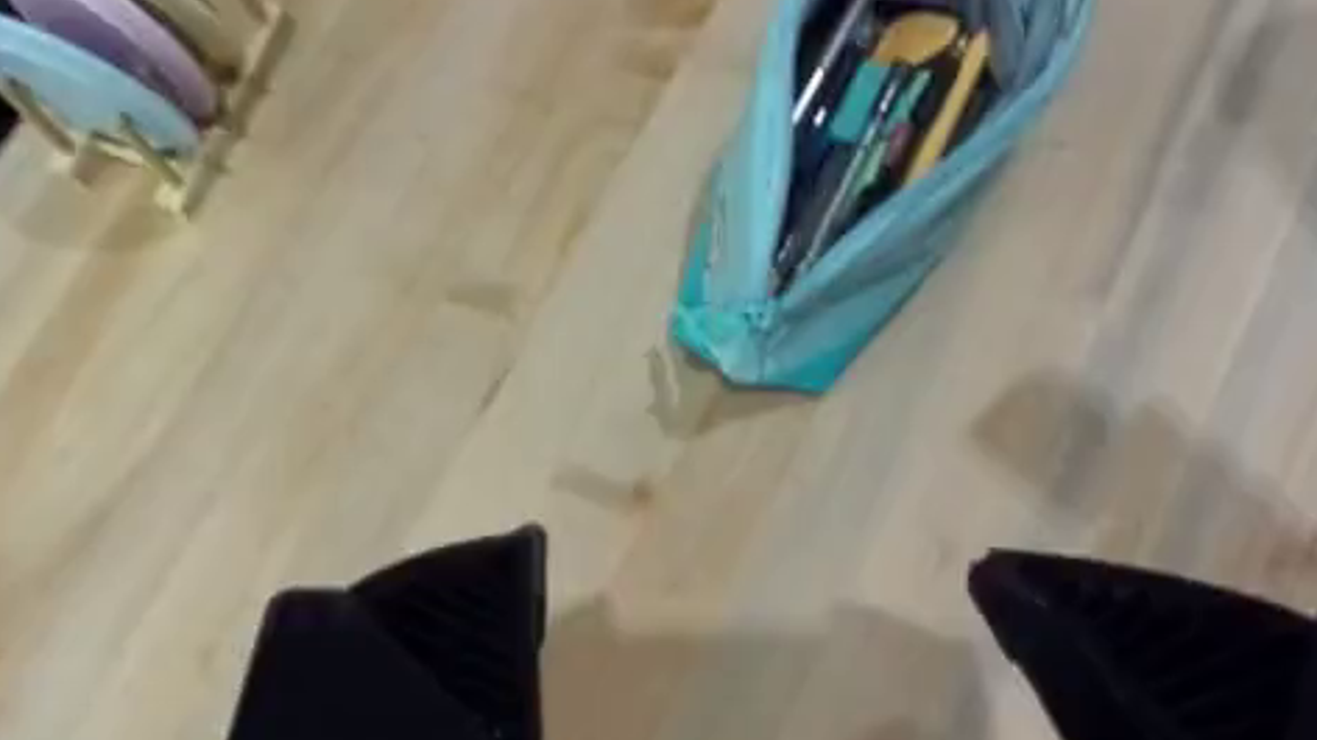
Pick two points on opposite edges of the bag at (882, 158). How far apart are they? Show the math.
Real span ≈ 9.5 cm
Edges: (745, 105), (974, 195)
Span in the image = √((974 - 745)² + (195 - 105)²) = 246 px
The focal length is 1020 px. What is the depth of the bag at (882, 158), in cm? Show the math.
Distance = focal length × real span / span in the image = 1020 × 9.5 / 246 = 39.4 cm
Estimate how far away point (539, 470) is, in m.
0.463
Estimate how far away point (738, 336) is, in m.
0.408
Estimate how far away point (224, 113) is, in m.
0.524
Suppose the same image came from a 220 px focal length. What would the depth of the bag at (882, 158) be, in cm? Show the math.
Distance = focal length × real span / span in the image = 220 × 9.5 / 246 = 8.5 cm
